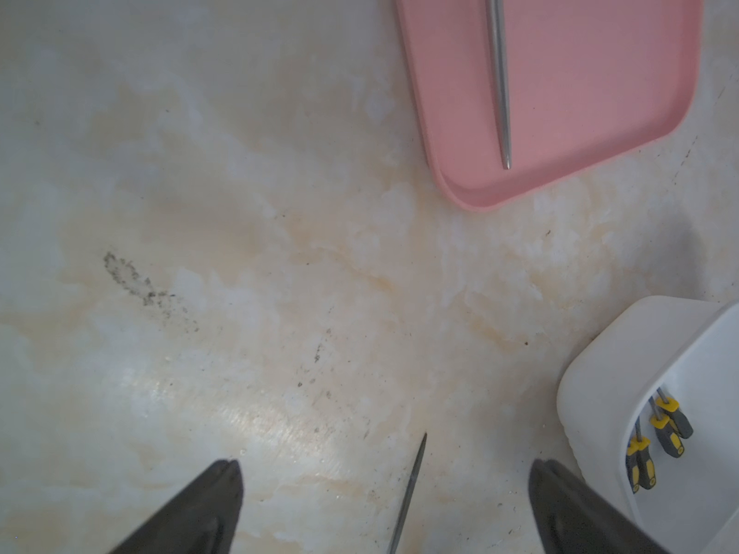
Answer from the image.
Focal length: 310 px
[request] What's the front-to-back distance from pixel (334, 196) to pixel (656, 429), relative to the camera? No need to be exact.
[reply] roughly 140 millimetres
[request] Say the depth of pixel (46, 170). No need to be exact.
[reply] roughly 129 millimetres
[request] Looking at this photo, what's the depth of pixel (130, 427)? No need to be exact.
[reply] roughly 157 millimetres
[request] Give me the range from the camera to pixel (699, 219). No need to be exact.
[reply] roughly 277 millimetres
[request] If you measured straight from pixel (23, 400) to pixel (187, 141) with a ruler, what would you get? No need to be exact.
[reply] roughly 132 millimetres
[request] What's the distance from my viewpoint to pixel (23, 400)? No need to be exact.
[reply] roughly 140 millimetres
[request] How much distance separates the camera from pixel (187, 141)? No need to be exact.
[reply] roughly 143 millimetres
[request] Estimate how far pixel (130, 427) lies from pixel (656, 429) in the physical scene. No need to be exact.
[reply] roughly 450 millimetres
